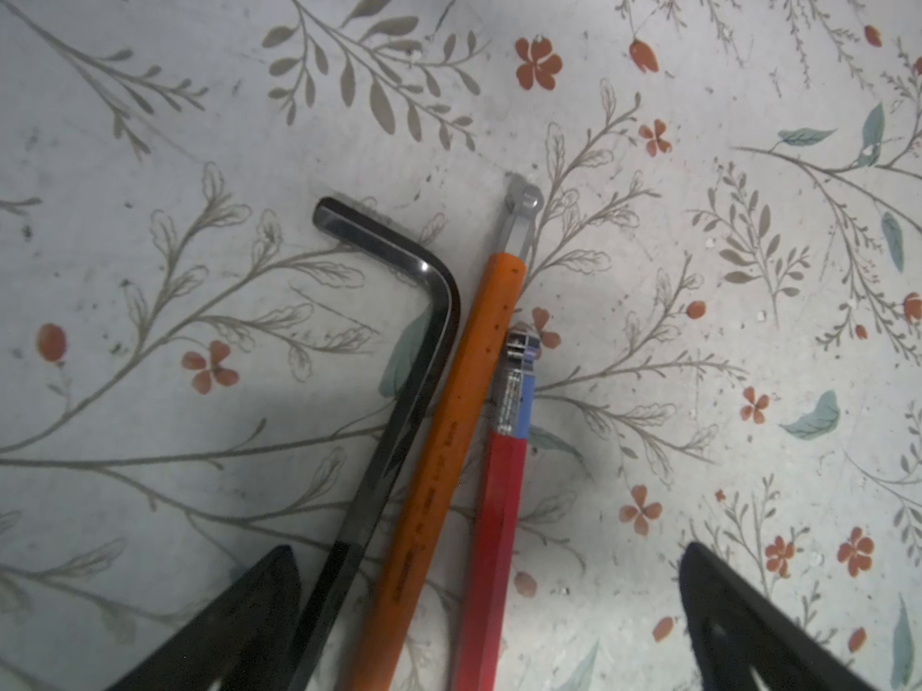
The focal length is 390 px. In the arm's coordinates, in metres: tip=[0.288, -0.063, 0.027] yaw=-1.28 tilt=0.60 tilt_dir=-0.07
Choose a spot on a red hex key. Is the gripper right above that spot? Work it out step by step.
Red hex key: pixel (499, 497)
Where the gripper would land: (475, 550)
Gap right in the picture ≈ 0.007 m
Gap up in the picture ≈ 0.014 m
Picture right, in the arm's axes = (cos(yaw), sin(yaw)) = (cos(-1.28), sin(-1.28)) = (0.287, -0.958)
Picture up, in the arm's axes = (-sin(yaw), cos(yaw)) = (0.958, 0.287)
Move = gap right × picture right + gap up × picture up = 0.007 × (0.287, -0.958) + 0.014 × (0.958, 0.287) = (0.015, -0.003) m
New position = tip + move = (0.288, -0.063) + (0.015, -0.003) = (0.303, -0.066) m
Distance to move = √(0.015² + (-0.003)²) = 0.015 m
Lined up (within 0.02 m)? 0.015 < 0.02, so yes
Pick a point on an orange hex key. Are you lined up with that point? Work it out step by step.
Orange hex key: pixel (473, 383)
Where the gripper would land: (475, 550)
Gap right in the picture ≈ -0.001 m
Gap up in the picture ≈ 0.042 m
Picture right, in the arm's axes = (cos(yaw), sin(yaw)) = (cos(-1.28), sin(-1.28)) = (0.287, -0.958)
Picture up, in the arm's axes = (-sin(yaw), cos(yaw)) = (0.958, 0.287)
Move = gap right × picture right + gap up × picture up = -0.001 × (0.287, -0.958) + 0.042 × (0.958, 0.287) = (0.040, 0.013) m
New position = tip + move = (0.288, -0.063) + (0.040, 0.013) = (0.328, -0.050) m
Distance to move = √(0.040² + 0.013²) = 0.042 m
Lined up (within 0.02 m)? 0.042 ≥ 0.02, so no
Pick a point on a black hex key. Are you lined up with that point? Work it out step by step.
Black hex key: pixel (437, 334)
Where the gripper would land: (475, 550)
Gap right in the picture ≈ -0.010 m
Gap up in the picture ≈ 0.055 m
Picture right, in the arm's axes = (cos(yaw), sin(yaw)) = (cos(-1.28), sin(-1.28)) = (0.287, -0.958)
Picture up, in the arm's axes = (-sin(yaw), cos(yaw)) = (0.958, 0.287)
Move = gap right × picture right + gap up × picture up = -0.010 × (0.287, -0.958) + 0.055 × (0.958, 0.287) = (0.050, 0.025) m
New position = tip + move = (0.288, -0.063) + (0.050, 0.025) = (0.338, -0.038) m
Distance to move = √(0.050² + 0.025²) = 0.056 m
Lined up (within 0.02 m)? 0.056 ≥ 0.02, so no
